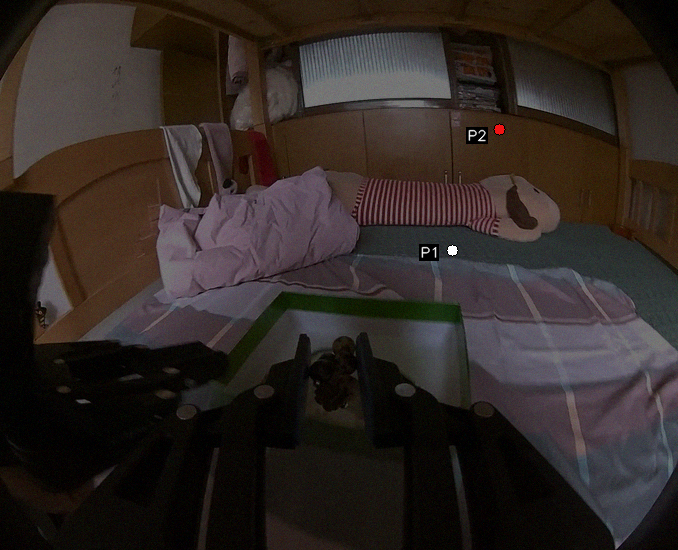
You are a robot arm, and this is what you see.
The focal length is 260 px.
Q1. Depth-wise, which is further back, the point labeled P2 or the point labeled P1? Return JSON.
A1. {"answer": "point labeled P2"}

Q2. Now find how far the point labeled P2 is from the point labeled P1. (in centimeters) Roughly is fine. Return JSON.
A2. {"answer_cm": 70}

